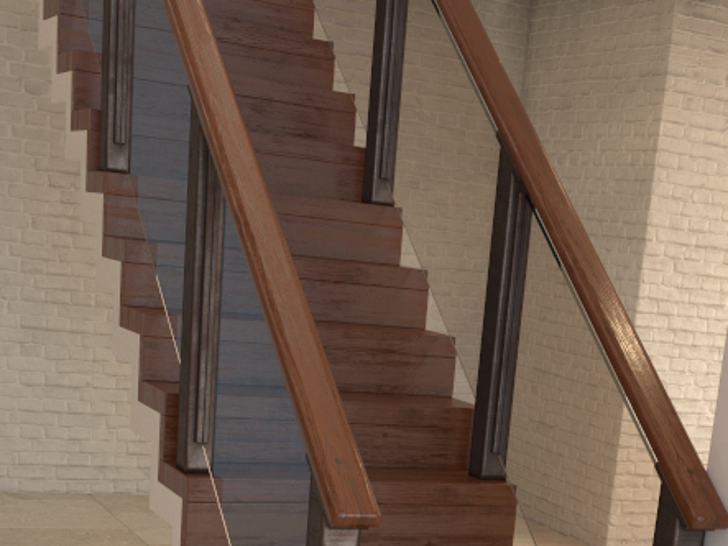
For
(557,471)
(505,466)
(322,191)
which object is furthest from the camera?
(322,191)

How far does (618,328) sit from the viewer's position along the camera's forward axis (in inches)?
146

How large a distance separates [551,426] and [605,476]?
317 mm

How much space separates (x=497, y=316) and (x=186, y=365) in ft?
3.01

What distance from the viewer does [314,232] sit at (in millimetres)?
5016

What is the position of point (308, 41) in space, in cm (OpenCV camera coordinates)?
(-19, -82, 577)

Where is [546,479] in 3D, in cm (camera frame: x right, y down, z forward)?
(50, 55, 397)

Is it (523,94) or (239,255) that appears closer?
(239,255)

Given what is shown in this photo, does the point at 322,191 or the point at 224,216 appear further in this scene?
the point at 322,191

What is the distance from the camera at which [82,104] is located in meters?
5.22

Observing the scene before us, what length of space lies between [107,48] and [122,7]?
0.13 m

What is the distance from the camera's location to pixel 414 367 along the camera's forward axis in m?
4.63

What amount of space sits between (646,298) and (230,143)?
448 centimetres

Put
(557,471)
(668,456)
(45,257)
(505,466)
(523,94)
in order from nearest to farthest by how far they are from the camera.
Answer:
(668,456) < (557,471) < (505,466) < (45,257) < (523,94)

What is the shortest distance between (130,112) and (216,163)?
3.47 ft

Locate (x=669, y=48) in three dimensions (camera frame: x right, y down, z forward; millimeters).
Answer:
(1571, -1122, 7772)

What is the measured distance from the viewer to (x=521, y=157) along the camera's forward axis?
4180 millimetres

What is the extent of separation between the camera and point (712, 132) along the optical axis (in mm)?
7910

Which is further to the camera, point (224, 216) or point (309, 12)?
point (309, 12)

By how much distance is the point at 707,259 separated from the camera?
7.96 metres

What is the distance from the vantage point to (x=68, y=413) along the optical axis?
27.1ft

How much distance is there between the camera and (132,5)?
15.5 feet

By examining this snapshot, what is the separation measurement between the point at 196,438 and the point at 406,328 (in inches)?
46.0
